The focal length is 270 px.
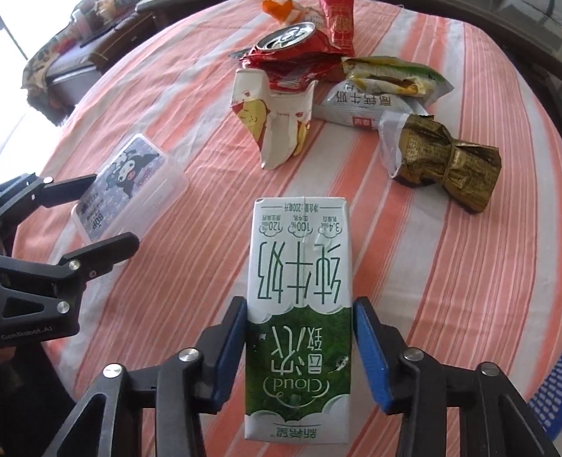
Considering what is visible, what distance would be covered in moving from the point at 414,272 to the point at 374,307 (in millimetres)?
33

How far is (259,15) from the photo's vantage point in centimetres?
31.1

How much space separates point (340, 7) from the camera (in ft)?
0.627

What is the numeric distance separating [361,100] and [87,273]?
213 mm

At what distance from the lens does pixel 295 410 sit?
3.64 inches

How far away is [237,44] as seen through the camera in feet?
0.907

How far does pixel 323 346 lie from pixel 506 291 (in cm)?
13.4

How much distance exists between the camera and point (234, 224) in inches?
6.89

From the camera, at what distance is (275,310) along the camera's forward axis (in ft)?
0.357

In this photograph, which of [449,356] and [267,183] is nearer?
[449,356]

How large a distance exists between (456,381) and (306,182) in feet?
0.488

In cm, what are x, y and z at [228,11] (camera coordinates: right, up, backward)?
(-9.6, 36.5, -33.5)

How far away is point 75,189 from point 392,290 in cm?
23.3

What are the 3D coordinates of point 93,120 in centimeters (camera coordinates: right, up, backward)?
(-24.5, 14.0, -26.3)

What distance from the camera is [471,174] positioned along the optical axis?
0.453 ft

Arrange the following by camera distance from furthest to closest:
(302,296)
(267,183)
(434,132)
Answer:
(267,183)
(434,132)
(302,296)

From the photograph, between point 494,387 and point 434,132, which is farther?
point 434,132

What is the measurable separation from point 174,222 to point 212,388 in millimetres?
139

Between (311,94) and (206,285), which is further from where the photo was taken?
(311,94)

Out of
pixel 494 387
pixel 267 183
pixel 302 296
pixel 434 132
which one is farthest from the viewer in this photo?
pixel 267 183

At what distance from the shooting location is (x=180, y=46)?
0.302 m

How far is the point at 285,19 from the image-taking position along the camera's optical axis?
235 millimetres

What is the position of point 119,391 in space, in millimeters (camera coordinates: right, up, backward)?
(-48, -46, -56)
